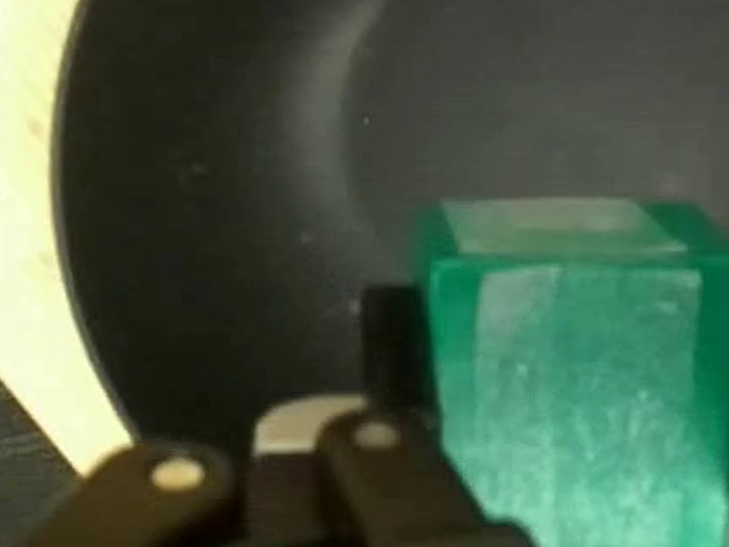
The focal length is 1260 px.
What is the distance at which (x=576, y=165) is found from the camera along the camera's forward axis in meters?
0.267

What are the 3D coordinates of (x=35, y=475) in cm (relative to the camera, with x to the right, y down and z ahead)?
(-31.7, 19.5, 121.2)

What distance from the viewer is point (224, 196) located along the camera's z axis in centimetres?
26.2

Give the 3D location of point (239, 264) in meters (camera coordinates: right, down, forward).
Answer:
(-0.026, -0.002, 0.265)

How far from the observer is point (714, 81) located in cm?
25.8

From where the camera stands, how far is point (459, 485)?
116 mm

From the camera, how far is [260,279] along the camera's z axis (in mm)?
268

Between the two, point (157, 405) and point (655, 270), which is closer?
point (655, 270)

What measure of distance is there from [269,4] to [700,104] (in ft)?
0.295

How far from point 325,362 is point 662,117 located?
8.8 cm

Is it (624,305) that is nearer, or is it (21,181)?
(624,305)

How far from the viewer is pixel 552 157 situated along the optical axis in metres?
0.267

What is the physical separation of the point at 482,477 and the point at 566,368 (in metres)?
0.016

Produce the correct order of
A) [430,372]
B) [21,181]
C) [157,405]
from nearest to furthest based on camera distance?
[430,372] < [157,405] < [21,181]

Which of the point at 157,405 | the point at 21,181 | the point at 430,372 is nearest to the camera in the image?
the point at 430,372

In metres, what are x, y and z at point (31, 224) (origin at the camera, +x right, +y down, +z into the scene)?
(-0.078, -0.011, 0.298)

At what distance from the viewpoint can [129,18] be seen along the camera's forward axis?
22.9 centimetres

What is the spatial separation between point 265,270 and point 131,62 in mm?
56

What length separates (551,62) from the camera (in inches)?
10.31

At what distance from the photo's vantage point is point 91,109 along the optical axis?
9.15 inches

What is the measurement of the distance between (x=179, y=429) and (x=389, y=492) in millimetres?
143
